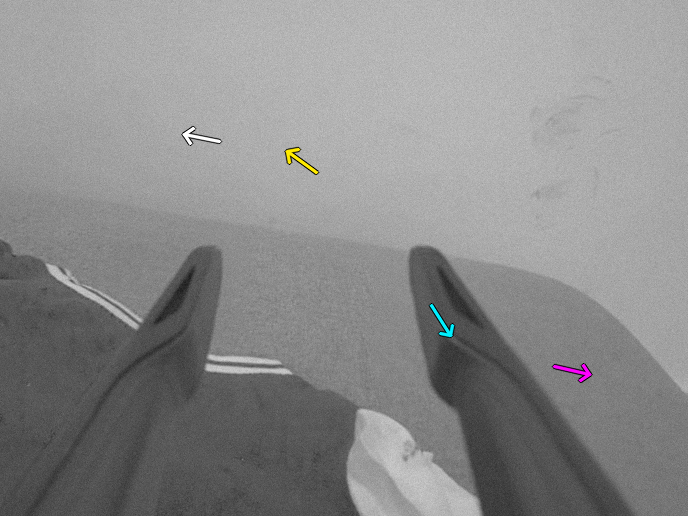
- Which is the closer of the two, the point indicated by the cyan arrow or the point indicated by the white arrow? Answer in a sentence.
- Looking at the point indicated by the cyan arrow and the point indicated by the white arrow, the camera sits closer to the point indicated by the cyan arrow.
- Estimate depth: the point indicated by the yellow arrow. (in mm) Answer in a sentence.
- The camera's distance to the point indicated by the yellow arrow comes out to 588mm.
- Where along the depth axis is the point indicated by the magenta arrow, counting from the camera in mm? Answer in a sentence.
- Relative to the camera, the point indicated by the magenta arrow sits at a depth of 352mm.
